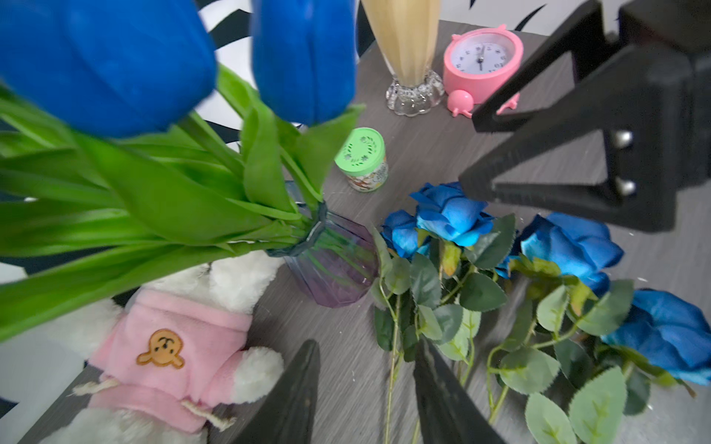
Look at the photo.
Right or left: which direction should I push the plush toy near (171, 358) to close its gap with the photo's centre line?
right
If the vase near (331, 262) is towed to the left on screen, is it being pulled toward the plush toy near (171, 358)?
yes
